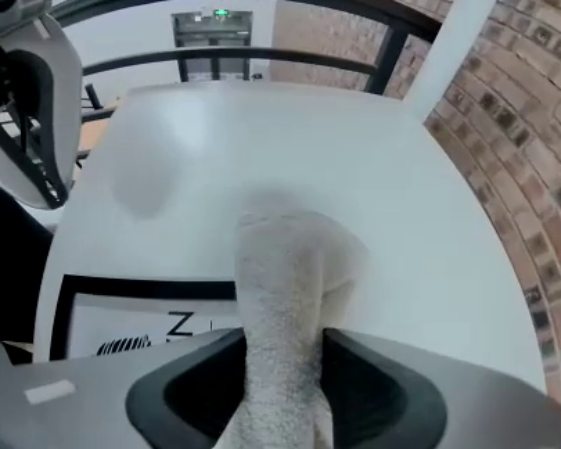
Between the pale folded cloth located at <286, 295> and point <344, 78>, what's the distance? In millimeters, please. 1528 millimetres
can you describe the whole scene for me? a pale, fuzzy piece of fabric is pinched between the dark tips of a gripper above a white tabletop, and a black-framed printed marker sits at the lower left. dark railings run along the far edge, with brickwork on the right and a grey door under a green sign at the back.
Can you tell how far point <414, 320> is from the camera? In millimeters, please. 173 millimetres
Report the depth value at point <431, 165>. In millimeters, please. 298 millimetres
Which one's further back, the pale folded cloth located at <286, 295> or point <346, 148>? point <346, 148>
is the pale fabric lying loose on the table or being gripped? being gripped
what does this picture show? a gripper with dark fingertips is holding a pale fuzzy cloth over a smooth white surface, with brick walls behind.
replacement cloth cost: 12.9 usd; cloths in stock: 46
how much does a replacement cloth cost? a replacement cloth costs 12.9 usd.
